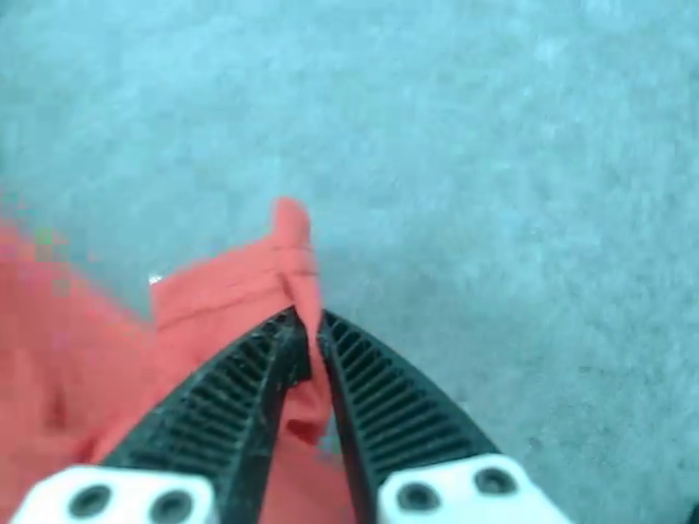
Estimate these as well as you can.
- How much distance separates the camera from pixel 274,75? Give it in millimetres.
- I'd say 216 millimetres.
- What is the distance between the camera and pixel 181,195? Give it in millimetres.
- 212 millimetres.
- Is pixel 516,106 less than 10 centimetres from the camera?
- nope
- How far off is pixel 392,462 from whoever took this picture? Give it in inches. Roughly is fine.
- Pixel 392,462 sits about 3 inches away.
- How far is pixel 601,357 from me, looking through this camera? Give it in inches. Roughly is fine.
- Close to 9 inches.
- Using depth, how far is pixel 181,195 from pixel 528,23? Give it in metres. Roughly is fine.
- ~0.17 metres
